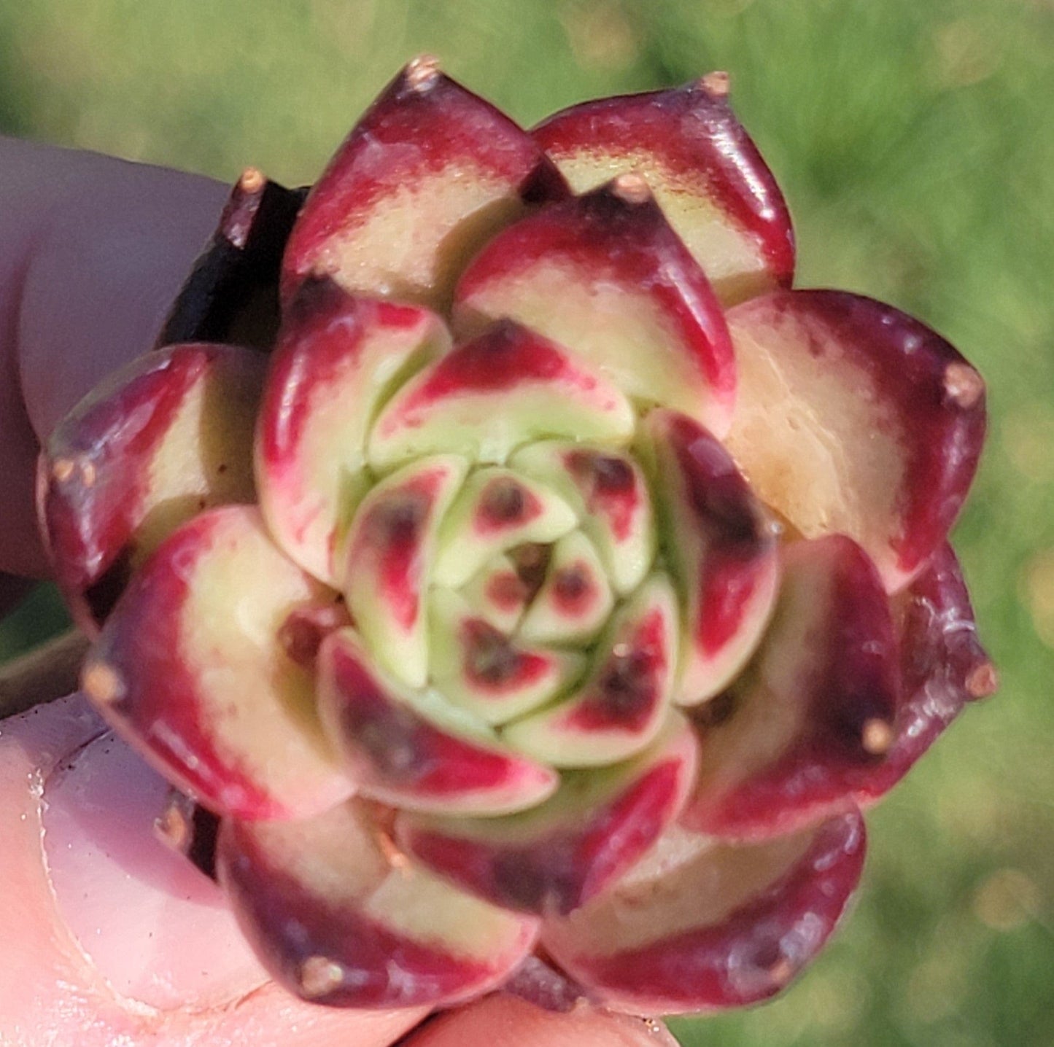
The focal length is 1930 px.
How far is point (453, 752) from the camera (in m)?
0.08
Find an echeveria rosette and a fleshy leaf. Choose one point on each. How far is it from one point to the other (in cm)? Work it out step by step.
Echeveria rosette: at (535, 561), depth ≈ 9.1 cm
Fleshy leaf: at (362, 916), depth ≈ 8.7 cm
Difference across the image ≈ 1.8 cm
Depth difference = 9.1 - 8.7 = 0.4 cm
Total distance = sqrt(difference across the image^2 + depth difference^2) = sqrt(1.8^2 + 0.4^2) = 1.8 cm
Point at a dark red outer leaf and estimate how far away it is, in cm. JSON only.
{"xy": [734, 937], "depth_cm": 8.6}
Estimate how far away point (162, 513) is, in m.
0.09
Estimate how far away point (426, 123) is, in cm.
9.1
